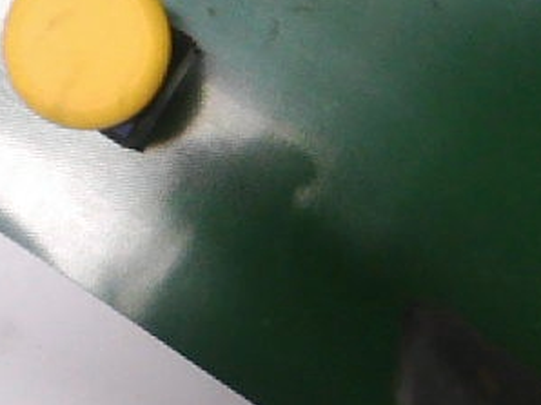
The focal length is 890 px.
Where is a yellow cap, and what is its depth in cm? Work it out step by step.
Position in the image: (88, 26)
Endpoints: (2, 43), (171, 43)
Apparent size = 171 - 2 = 169 px
Real size ≈ 3.8 cm
Distance = focal length × real size / apparent size = 890 × 3.8 / 169 = 20.0 cm
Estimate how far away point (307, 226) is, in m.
0.260
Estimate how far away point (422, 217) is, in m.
0.257
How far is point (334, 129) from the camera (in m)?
0.260
